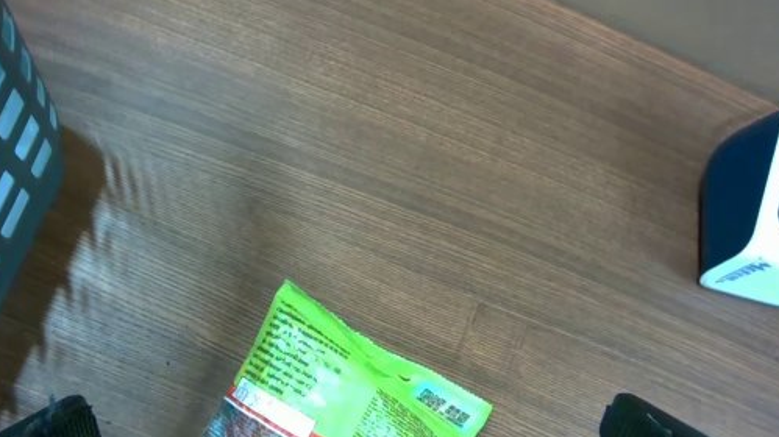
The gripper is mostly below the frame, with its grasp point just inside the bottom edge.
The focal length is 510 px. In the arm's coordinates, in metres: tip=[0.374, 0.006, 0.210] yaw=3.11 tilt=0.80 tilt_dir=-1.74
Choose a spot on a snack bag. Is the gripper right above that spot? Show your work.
Snack bag: at (342, 423)
Going straight down, the gripper lands at: (298, 421)
Gap right in the image ~ 0.024 m
Gap up in the image ~ 0.000 m
Image right, in the arm's axes = (cos(yaw), sin(yaw)) = (cos(3.11), sin(3.11)) = (-1.000, 0.032)
Image up, in the arm's axes = (-sin(yaw), cos(yaw)) = (-0.032, -1.000)
Move = gap right * image right + gap up * image up = 0.024 * (-1.000, 0.032) + 0.000 * (-0.032, -1.000) = (-0.024, 0.001) m
New position = tip + move = (0.374, 0.006) + (-0.024, 0.001) = (0.350, 0.007) m
Length of the move = sqrt((-0.024)**2 + 0.001**2) = 0.024 m
Lined up (within 0.02 m)? 0.024 >= 0.02, so no
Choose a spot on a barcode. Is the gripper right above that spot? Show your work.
Barcode: at (430, 398)
Going straight down, the gripper lands at: (298, 421)
Gap right in the image ~ 0.075 m
Gap up in the image ~ 0.013 m
Image right, in the arm's axes = (cos(yaw), sin(yaw)) = (cos(3.11), sin(3.11)) = (-1.000, 0.032)
Image up, in the arm's axes = (-sin(yaw), cos(yaw)) = (-0.032, -1.000)
Move = gap right * image right + gap up * image up = 0.075 * (-1.000, 0.032) + 0.013 * (-0.032, -1.000) = (-0.075, -0.011) m
New position = tip + move = (0.374, 0.006) + (-0.075, -0.011) = (0.299, -0.005) m
Length of the move = sqrt((-0.075)**2 + (-0.011)**2) = 0.076 m
Lined up (within 0.02 m)? 0.076 >= 0.02, so no
